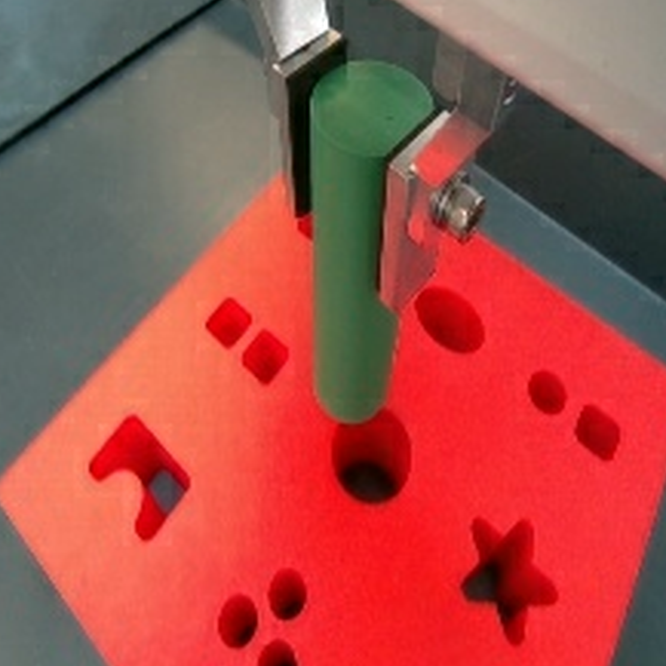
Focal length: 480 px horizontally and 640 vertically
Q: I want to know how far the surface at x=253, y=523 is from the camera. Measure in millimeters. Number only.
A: 200
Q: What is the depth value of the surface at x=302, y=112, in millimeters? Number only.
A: 134
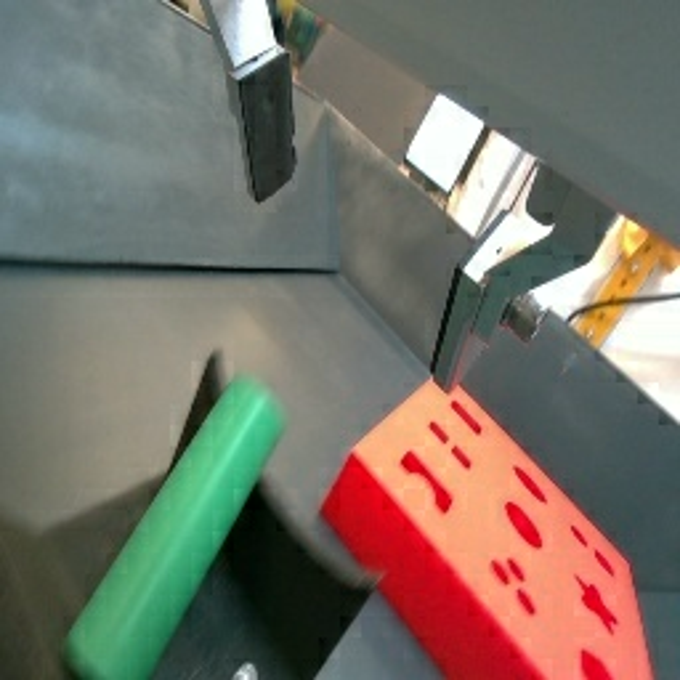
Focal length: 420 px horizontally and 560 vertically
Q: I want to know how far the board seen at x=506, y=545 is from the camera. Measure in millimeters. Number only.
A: 303
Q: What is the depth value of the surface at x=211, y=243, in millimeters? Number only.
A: 438
